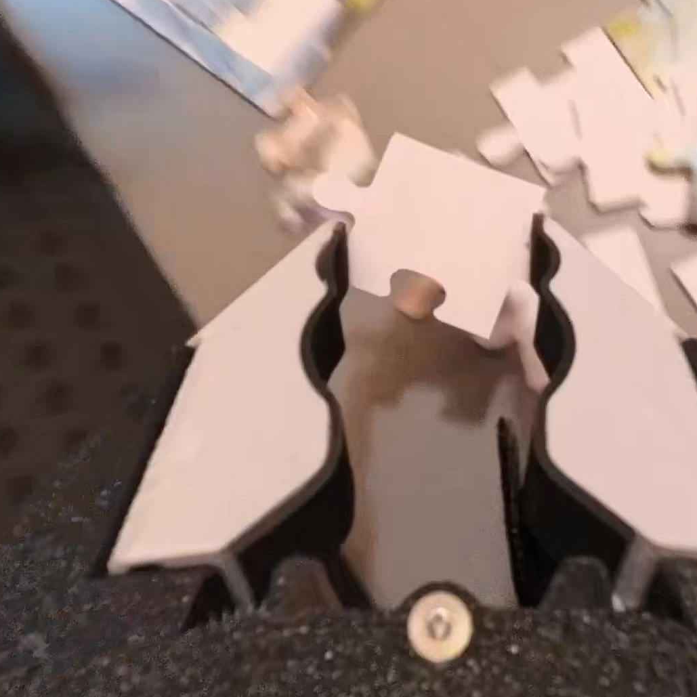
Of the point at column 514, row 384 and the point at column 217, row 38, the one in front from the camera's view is the point at column 514, row 384.
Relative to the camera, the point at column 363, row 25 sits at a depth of 22.8 centimeters.
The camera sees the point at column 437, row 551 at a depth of 18.0 centimeters.
